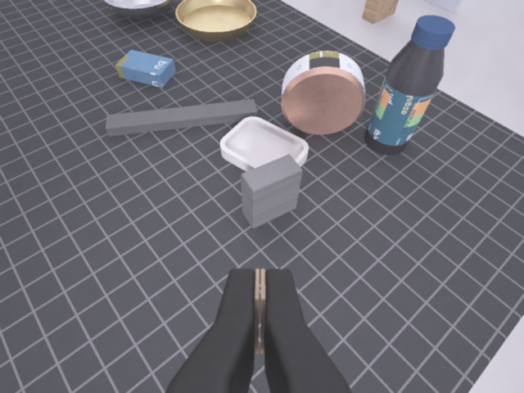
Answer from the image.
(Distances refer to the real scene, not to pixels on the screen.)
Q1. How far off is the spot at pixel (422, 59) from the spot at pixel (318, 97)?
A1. 9.7 cm

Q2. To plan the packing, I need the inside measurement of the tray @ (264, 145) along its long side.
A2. 7.3 cm

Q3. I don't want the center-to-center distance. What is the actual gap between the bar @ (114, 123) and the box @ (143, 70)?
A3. 5.4 cm

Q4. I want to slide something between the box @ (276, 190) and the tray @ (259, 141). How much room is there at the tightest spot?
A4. 1.0 cm

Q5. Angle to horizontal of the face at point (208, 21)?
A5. 0°

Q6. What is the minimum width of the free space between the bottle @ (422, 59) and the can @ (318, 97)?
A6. 1.1 cm

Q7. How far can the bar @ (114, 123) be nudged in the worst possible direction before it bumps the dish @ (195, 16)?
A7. 13.7 cm

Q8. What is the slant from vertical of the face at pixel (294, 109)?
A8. 0°

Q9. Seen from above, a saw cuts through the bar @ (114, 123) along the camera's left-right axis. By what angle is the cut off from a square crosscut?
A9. 78°

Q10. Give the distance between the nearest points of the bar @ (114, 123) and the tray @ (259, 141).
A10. 0.9 cm

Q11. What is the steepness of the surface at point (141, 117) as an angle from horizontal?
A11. 0°

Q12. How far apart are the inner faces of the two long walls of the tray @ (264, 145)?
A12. 5.3 cm

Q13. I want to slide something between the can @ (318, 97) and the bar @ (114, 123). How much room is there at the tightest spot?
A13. 3.3 cm

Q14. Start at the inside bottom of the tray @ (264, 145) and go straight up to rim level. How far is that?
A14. 0.8 cm

